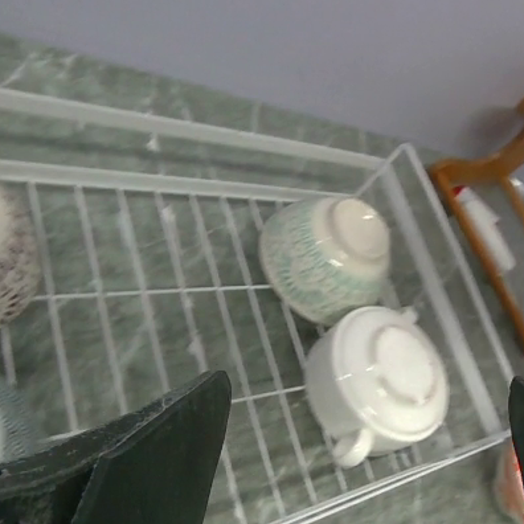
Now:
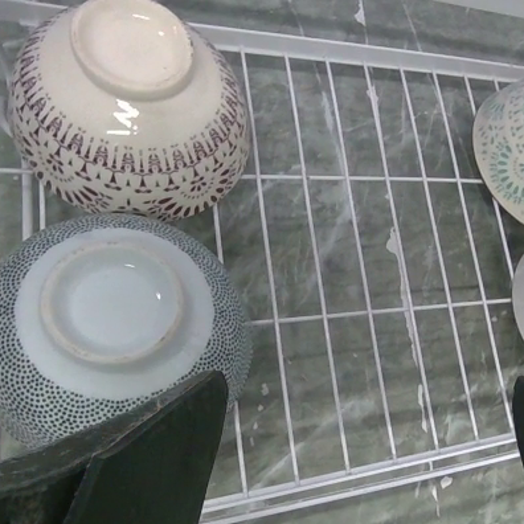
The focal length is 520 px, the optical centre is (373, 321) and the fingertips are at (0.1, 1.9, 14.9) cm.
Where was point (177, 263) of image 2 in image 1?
out of view
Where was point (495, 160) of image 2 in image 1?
[280, 269]
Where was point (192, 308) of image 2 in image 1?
out of view
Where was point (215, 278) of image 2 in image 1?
[4, 400]
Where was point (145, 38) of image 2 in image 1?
out of view
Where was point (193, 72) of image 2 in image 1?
out of view
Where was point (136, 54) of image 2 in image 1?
out of view
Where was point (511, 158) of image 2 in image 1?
[293, 266]
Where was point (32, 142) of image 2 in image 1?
out of view
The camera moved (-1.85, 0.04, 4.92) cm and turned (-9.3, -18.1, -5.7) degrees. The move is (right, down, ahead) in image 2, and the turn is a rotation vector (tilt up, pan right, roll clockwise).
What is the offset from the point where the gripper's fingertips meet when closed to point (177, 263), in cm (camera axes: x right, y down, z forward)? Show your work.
Match in image 1: out of view, so can't triangulate
Depth by eye ≈ 21.4 cm
Right of the camera = (x - centre x) * depth / focal length = (177 - 373) * 21.4 / 520 = -8.1 cm
Down from the camera = (y - centre y) * depth / focal length = (263 - 321) * 21.4 / 520 = -2.4 cm
From the fingertips = (right, down, depth) - fingertips = (-8.1, -2.4, 21.4) - (0.1, 1.9, 14.9) = (-8.2, -4.3, 6.5) cm
Between the fingers? no
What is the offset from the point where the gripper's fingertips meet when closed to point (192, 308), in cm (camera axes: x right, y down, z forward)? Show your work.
Match in image 1: out of view, so can't triangulate
Depth by eye ≈ 20.6 cm
Right of the camera = (x - centre x) * depth / focal length = (192 - 373) * 20.6 / 520 = -7.2 cm
Down from the camera = (y - centre y) * depth / focal length = (308 - 321) * 20.6 / 520 = -0.5 cm
From the fingertips = (right, down, depth) - fingertips = (-7.2, -0.5, 20.6) - (0.1, 1.9, 14.9) = (-7.3, -2.4, 5.7) cm
Between the fingers? no
